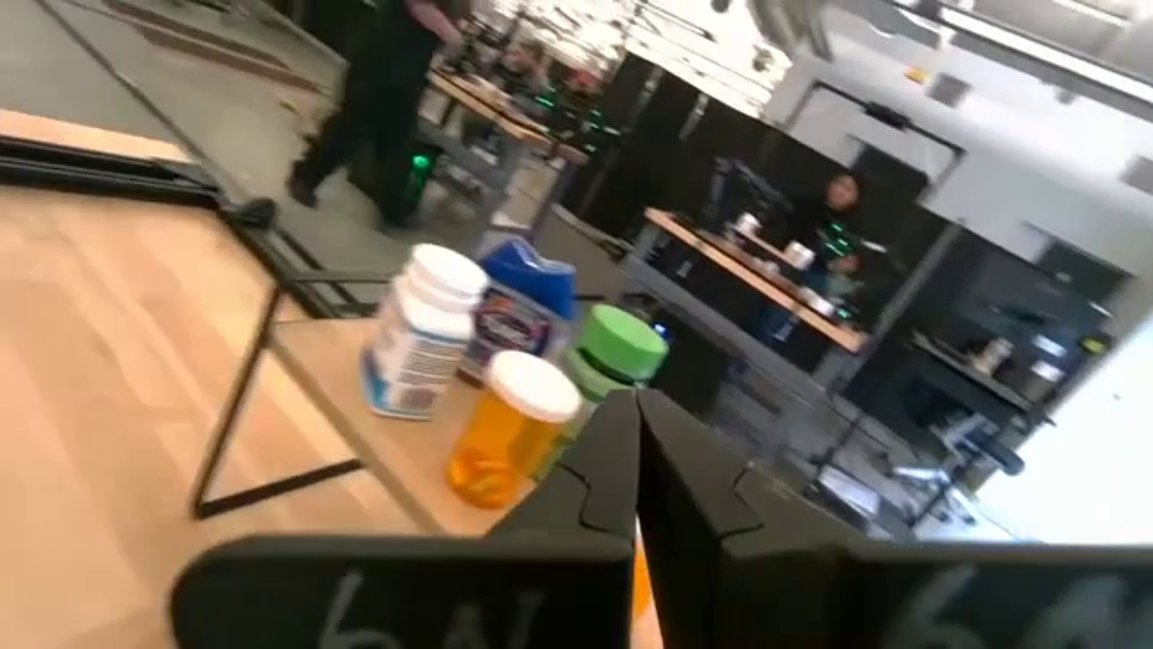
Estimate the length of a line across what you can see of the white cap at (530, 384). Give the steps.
Physical span: about 4.5 cm
Edge pixels: (490, 360), (575, 411)
Span in the image = sqrt((575 - 490)^2 + (411 - 360)^2) = 99 px
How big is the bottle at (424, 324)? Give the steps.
Physical span: about 9.0 cm
Edge pixels: (390, 416), (451, 252)
Span in the image = sqrt((451 - 390)^2 + (416 - 252)^2) = 175 px
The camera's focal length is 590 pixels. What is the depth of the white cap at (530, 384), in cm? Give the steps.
Distance from the camera = focal length * physical span / span in the image = 590 * 4.5 / 99 = 26.8 cm
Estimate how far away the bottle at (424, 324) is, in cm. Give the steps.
Distance from the camera = focal length * physical span / span in the image = 590 * 9.0 / 175 = 30.3 cm
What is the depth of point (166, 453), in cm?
39.1
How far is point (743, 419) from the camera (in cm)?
315.4
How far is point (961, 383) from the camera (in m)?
2.693
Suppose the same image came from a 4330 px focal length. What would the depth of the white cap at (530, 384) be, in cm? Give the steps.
Distance from the camera = focal length * physical span / span in the image = 4330 * 4.5 / 99 = 196.8 cm
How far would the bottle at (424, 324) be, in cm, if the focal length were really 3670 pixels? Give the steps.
Distance from the camera = focal length * physical span / span in the image = 3670 * 9.0 / 175 = 188.7 cm
